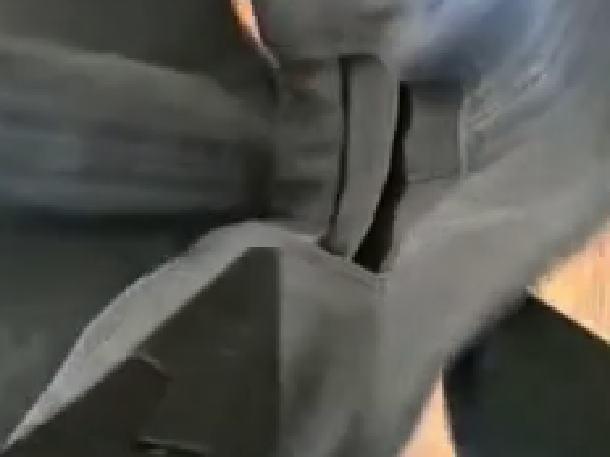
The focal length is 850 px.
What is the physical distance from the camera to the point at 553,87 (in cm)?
10.4

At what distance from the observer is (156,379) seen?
0.073 m

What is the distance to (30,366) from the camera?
14.9 centimetres

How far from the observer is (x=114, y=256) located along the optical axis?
163mm

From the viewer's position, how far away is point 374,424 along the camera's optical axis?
0.098m

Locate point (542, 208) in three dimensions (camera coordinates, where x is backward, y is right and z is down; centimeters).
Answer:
(-9.7, 2.7, -0.2)

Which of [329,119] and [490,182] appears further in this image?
[329,119]

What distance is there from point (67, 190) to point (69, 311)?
0.072 ft

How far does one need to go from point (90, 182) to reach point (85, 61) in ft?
0.074

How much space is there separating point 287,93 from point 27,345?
0.066 m

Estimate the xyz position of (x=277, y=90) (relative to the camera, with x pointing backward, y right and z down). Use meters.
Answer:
(-0.168, -0.006, -0.028)

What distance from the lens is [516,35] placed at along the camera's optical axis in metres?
0.110

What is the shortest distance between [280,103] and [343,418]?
82mm

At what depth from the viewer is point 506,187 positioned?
0.102 meters

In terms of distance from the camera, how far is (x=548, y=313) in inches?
3.40

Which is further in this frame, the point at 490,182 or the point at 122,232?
the point at 122,232

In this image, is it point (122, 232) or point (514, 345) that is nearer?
point (514, 345)

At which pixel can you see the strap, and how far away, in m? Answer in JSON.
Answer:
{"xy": [358, 169], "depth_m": 0.149}
